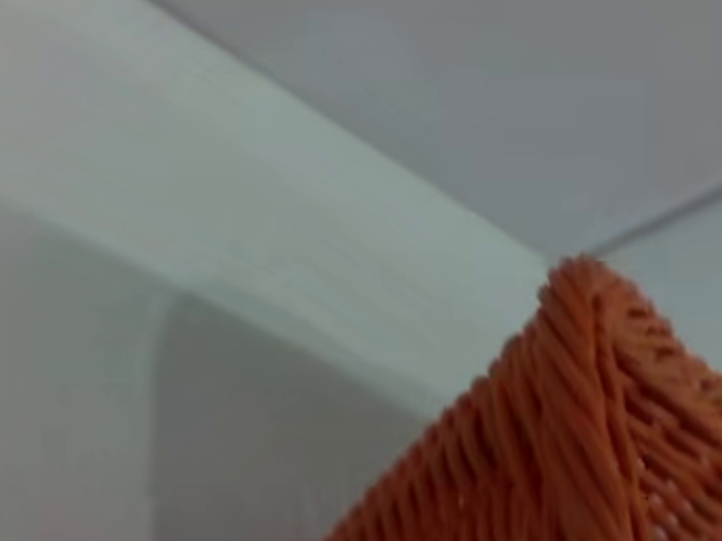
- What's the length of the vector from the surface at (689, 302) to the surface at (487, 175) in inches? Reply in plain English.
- Roughly 5.2 in.
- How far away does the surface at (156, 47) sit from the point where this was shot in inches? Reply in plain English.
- That's 13.8 in.
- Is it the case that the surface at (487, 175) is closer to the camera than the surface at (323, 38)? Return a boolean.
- False
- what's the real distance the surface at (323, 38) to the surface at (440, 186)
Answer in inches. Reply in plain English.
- Just about 3.4 in.
